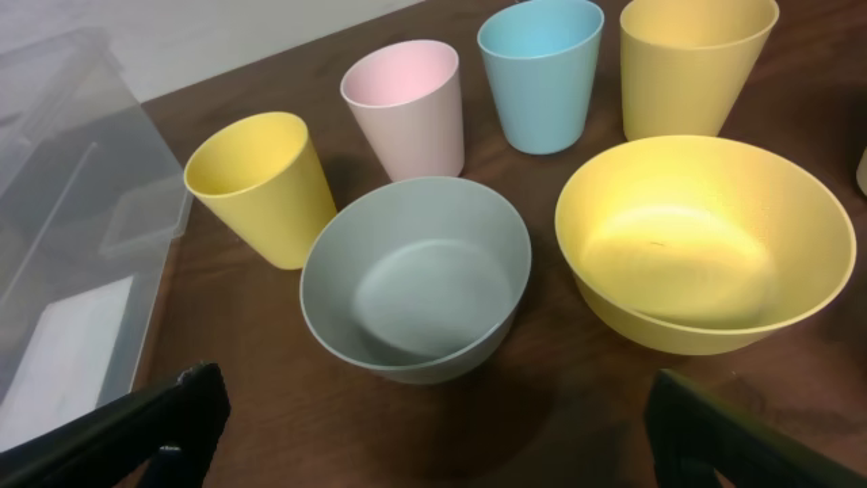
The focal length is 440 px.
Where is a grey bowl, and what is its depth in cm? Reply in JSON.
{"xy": [416, 273], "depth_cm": 27.3}
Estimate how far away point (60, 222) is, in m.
0.246
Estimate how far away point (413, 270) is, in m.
0.275
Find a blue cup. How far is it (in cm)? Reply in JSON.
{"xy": [539, 34], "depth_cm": 30.0}
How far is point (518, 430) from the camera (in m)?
0.201
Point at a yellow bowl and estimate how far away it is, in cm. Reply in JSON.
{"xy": [706, 235], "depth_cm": 24.3}
